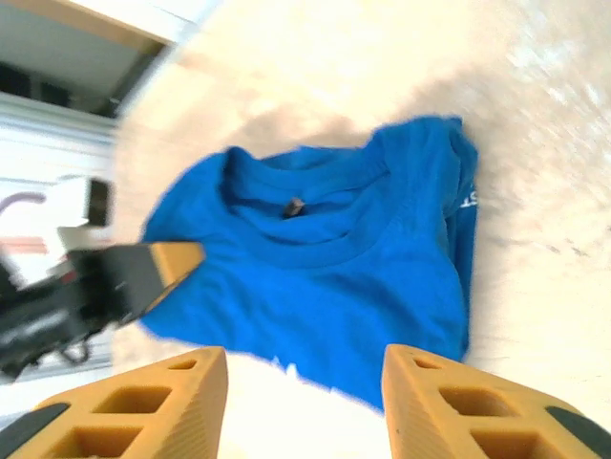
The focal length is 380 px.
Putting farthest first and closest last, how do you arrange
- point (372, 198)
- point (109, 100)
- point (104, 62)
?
point (109, 100), point (104, 62), point (372, 198)

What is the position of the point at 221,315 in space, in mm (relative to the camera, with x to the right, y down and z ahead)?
(-63, 68, 293)

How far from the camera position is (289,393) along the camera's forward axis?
31.4 centimetres

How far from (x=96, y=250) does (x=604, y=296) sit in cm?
33.1

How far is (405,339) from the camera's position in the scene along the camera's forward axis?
0.198 m

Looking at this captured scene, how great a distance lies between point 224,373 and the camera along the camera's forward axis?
0.092 metres

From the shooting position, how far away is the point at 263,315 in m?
0.270

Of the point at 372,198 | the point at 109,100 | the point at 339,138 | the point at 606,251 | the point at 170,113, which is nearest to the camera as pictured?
the point at 606,251

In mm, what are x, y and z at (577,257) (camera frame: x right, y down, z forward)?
(126, 14, 172)

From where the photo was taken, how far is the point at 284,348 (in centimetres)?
25.7

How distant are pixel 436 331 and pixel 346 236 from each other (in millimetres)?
73

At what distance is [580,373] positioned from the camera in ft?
0.554

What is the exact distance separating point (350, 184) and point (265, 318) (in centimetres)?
11.3

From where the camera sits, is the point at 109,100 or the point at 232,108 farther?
the point at 109,100

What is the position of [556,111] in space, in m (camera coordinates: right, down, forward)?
(0.123, -0.056, 0.181)

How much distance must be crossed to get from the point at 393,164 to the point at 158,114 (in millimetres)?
473

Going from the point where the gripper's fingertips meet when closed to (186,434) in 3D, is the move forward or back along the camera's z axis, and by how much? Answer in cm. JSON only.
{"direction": "back", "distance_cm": 2.9}

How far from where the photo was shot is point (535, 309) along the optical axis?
0.183 meters

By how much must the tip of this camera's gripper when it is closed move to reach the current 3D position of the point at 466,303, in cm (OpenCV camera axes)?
(8.5, 0.6, 10.4)

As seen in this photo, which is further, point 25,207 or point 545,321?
point 25,207

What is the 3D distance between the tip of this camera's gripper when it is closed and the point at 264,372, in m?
0.267

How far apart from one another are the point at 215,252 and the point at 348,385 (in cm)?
14.8

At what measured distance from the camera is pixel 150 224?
32.6 centimetres

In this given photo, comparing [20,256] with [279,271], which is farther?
[20,256]

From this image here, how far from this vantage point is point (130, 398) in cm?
7.2

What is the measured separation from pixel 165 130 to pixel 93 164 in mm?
320

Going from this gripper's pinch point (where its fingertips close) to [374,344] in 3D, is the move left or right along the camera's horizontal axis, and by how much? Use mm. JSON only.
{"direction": "right", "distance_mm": 39}
